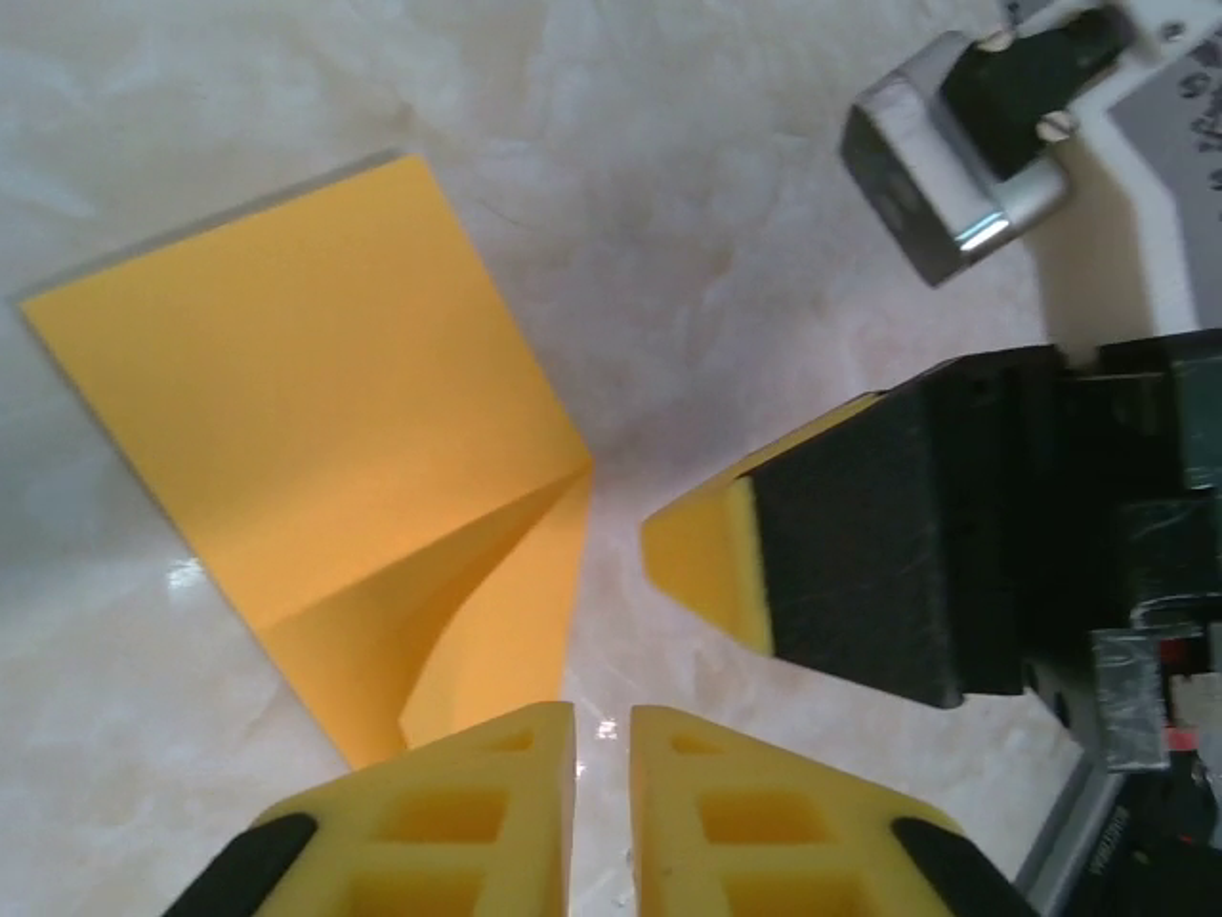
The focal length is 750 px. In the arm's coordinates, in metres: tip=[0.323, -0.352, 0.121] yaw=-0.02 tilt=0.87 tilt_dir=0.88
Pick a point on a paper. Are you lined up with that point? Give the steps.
Paper: pixel (312, 373)
Spot straight below the gripper: (338, 674)
Error right in the image ≈ -0.011 m
Error up in the image ≈ 0.072 m
Image right, in the arm's axes = (cos(yaw), sin(yaw)) = (cos(-0.02), sin(-0.02)) = (1.000, -0.020)
Image up, in the arm's axes = (-sin(yaw), cos(yaw)) = (0.020, 1.000)
Move = error right × image right + error up × image up = -0.011 × (1.000, -0.020) + 0.072 × (0.020, 1.000) = (-0.010, 0.072) m
New position = tip + move = (0.323, -0.352) + (-0.010, 0.072) = (0.313, -0.280) m
Length of the move = √((-0.010)² + 0.072²) = 0.073 m
Lined up (within 0.02 m)? 0.073 ≥ 0.02, so no
